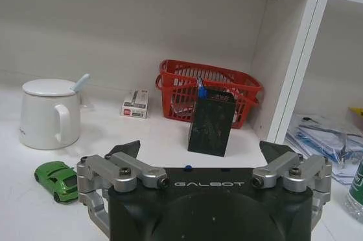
From one end to the other, the black box near (211, 124) is roughly 124 millimeters.
To grasp the black box near (211, 124), the gripper must open about 68 millimeters.
The estimated distance from the black box near (211, 124) to the white table near (146, 140) is 127 millimeters.
